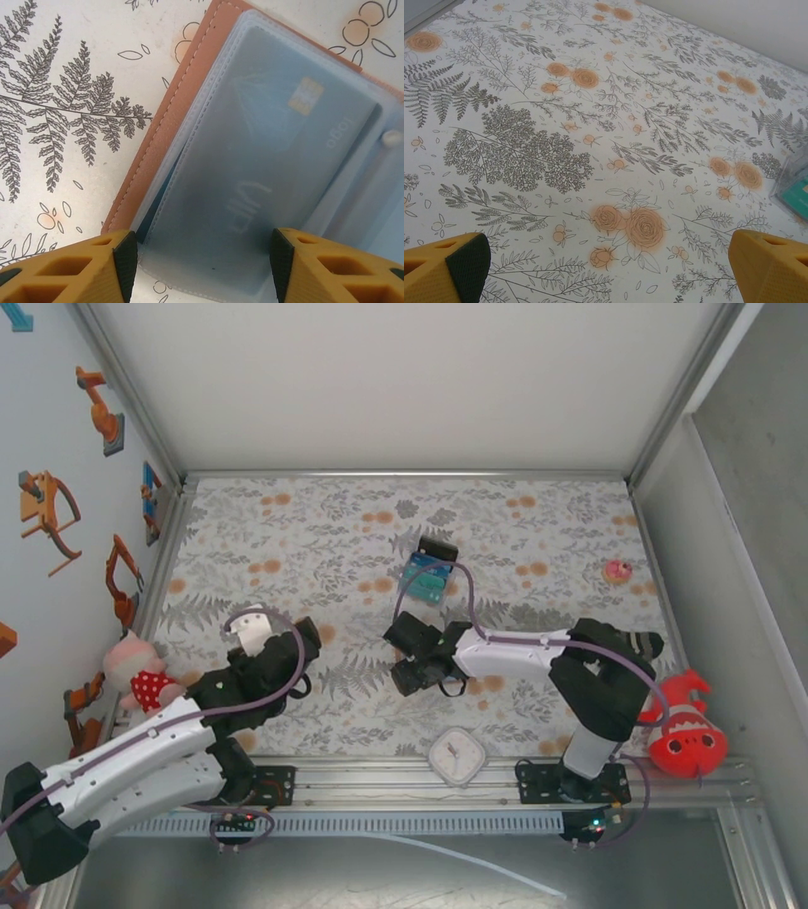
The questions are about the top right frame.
Prompt: Please say distance from gripper finger tip until the teal card at pixel (795, 186).
Response: 31.8 cm.

